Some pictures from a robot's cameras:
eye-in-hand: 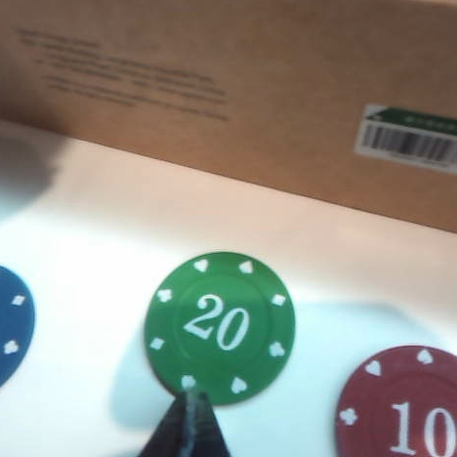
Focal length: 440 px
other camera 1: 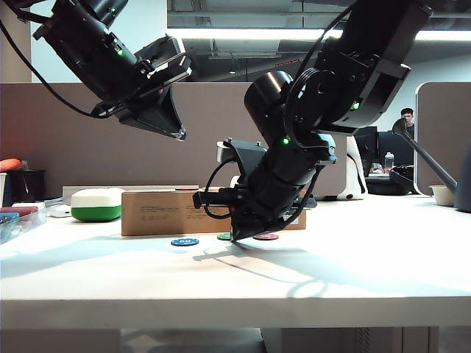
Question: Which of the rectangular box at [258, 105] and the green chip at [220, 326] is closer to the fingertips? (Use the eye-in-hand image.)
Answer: the green chip

